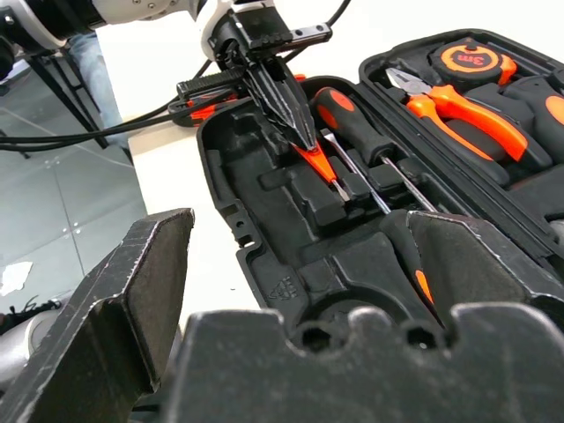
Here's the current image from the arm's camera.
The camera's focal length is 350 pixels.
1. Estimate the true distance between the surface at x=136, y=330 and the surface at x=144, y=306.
5 mm
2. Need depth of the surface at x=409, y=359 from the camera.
45 mm
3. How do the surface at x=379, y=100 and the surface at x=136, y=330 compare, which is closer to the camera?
the surface at x=136, y=330
